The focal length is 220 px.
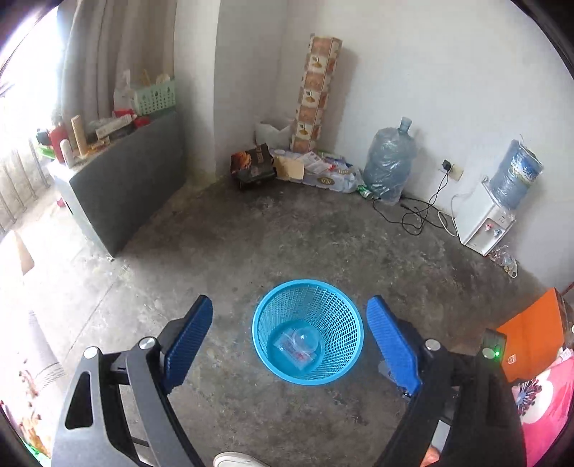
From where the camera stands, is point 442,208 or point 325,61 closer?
point 325,61

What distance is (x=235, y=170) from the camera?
99.6cm

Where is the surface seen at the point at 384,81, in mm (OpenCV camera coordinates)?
(542, -888, 899)

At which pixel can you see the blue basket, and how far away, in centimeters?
(309, 287), 53.6 centimeters

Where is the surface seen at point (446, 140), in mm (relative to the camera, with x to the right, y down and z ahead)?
(949, -604, 963)

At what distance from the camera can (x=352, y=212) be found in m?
1.063

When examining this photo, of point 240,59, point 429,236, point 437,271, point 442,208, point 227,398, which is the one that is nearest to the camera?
point 227,398

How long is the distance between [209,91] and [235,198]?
525 mm

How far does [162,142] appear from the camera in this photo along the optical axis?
2.499 ft

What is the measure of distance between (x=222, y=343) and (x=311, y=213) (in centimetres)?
68.0

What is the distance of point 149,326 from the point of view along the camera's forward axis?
57.0cm

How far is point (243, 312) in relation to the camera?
0.667 metres

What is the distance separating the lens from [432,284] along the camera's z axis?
843 mm

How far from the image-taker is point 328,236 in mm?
933

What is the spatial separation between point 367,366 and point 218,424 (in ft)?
1.594

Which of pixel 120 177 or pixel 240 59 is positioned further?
pixel 240 59

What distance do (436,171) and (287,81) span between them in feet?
3.584

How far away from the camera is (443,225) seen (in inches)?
45.43

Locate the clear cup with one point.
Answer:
(305, 340)
